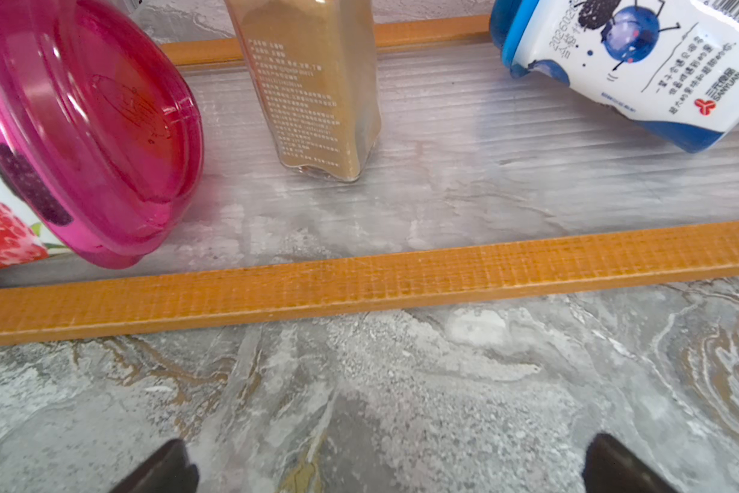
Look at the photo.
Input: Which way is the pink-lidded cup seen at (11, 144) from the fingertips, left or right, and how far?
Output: left 11.0 cm
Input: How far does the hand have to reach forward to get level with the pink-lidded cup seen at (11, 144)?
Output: 5.2 cm
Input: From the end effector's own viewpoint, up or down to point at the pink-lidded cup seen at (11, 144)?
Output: up
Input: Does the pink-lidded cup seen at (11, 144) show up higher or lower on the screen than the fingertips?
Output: higher
